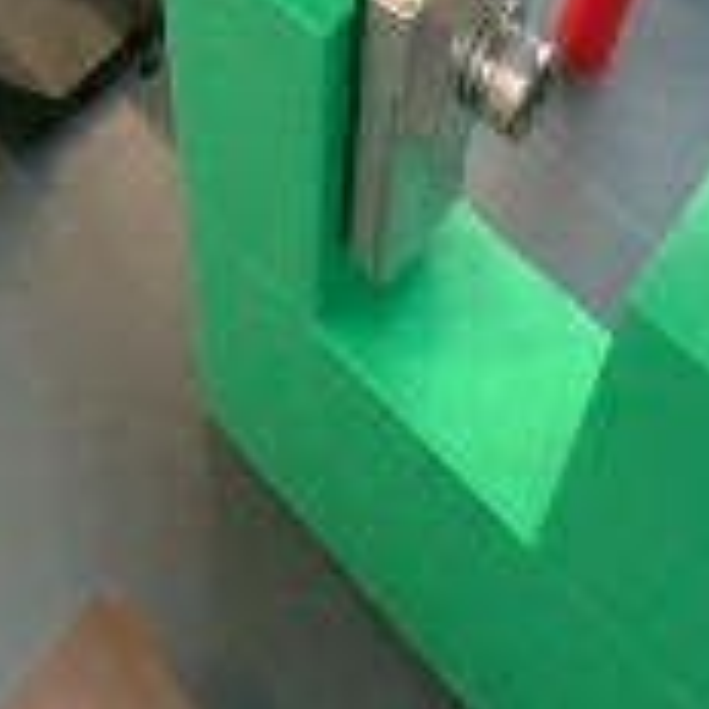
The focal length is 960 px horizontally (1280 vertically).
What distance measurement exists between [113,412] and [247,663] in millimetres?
50

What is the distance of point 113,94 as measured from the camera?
0.23m

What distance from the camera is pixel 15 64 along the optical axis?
220 millimetres

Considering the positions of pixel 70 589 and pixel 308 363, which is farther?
pixel 70 589

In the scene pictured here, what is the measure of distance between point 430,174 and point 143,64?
12.3cm

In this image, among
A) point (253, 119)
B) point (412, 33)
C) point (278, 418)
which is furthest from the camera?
point (278, 418)

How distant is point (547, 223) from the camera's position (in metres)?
0.23

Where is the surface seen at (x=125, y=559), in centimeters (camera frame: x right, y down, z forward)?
(-4.6, 3.1, 18.8)

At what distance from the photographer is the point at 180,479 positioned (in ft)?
0.64

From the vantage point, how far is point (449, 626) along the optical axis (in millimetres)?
176

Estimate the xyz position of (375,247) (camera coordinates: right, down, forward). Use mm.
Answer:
(3, -12, 142)

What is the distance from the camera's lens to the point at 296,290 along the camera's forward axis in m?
0.15

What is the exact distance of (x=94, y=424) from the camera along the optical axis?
199 mm

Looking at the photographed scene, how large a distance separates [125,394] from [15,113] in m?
0.06

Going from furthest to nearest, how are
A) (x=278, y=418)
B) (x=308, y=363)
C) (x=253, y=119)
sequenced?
(x=278, y=418) → (x=308, y=363) → (x=253, y=119)

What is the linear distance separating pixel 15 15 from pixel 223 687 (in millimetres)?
137

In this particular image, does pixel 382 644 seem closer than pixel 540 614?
No

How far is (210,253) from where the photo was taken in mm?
169

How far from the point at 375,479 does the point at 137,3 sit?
124mm

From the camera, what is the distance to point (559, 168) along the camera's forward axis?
23.8 centimetres

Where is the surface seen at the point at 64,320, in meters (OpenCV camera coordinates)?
(-0.065, -0.006, 0.208)

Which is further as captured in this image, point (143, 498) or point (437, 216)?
point (143, 498)

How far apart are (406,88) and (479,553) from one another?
0.06m
